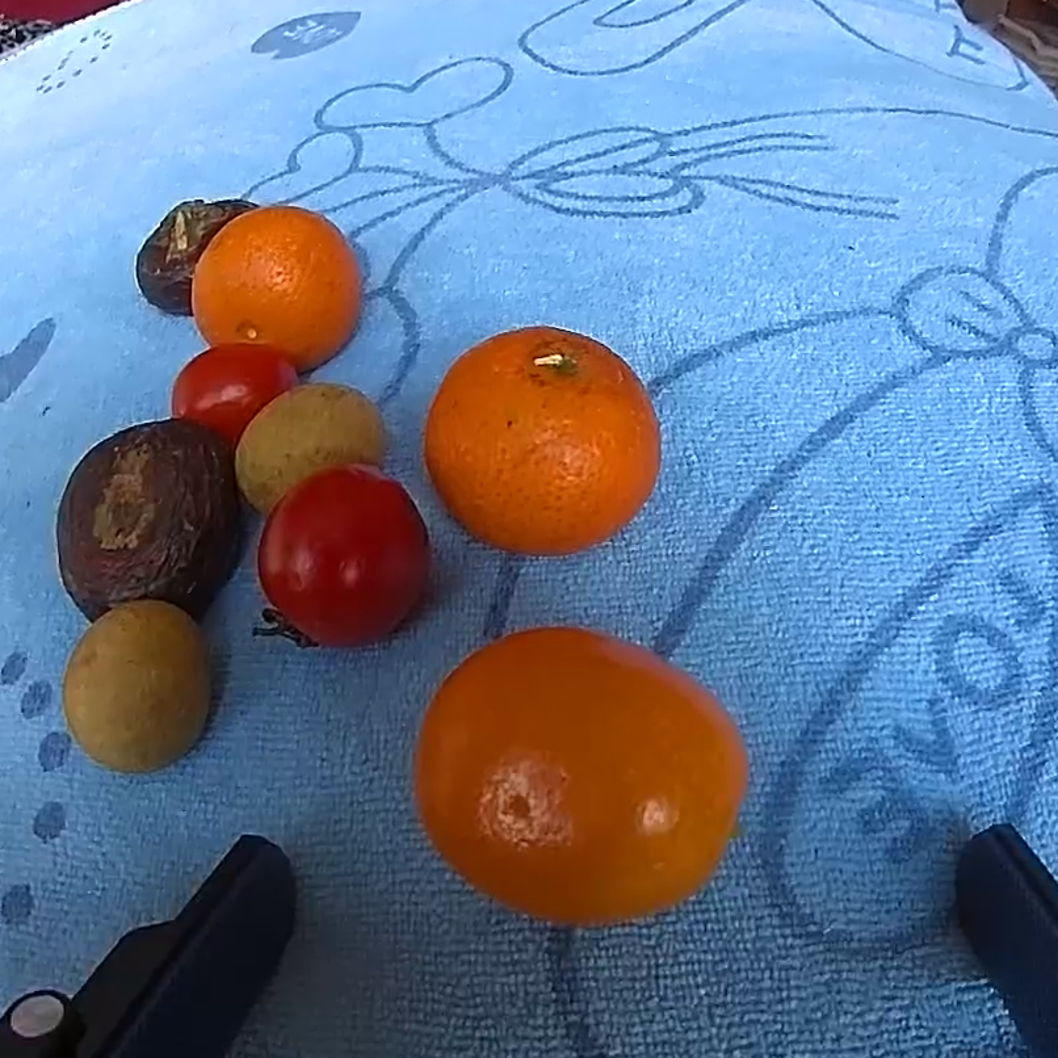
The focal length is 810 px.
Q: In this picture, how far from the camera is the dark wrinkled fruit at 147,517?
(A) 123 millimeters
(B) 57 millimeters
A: (A) 123 millimeters
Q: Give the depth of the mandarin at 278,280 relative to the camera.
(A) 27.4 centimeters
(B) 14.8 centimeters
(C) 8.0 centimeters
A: (B) 14.8 centimeters
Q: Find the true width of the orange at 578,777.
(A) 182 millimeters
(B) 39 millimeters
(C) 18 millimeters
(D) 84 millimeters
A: (B) 39 millimeters
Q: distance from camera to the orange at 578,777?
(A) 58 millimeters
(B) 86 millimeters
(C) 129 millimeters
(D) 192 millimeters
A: (B) 86 millimeters
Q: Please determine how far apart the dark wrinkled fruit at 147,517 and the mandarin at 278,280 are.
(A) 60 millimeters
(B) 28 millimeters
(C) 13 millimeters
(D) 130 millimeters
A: (A) 60 millimeters
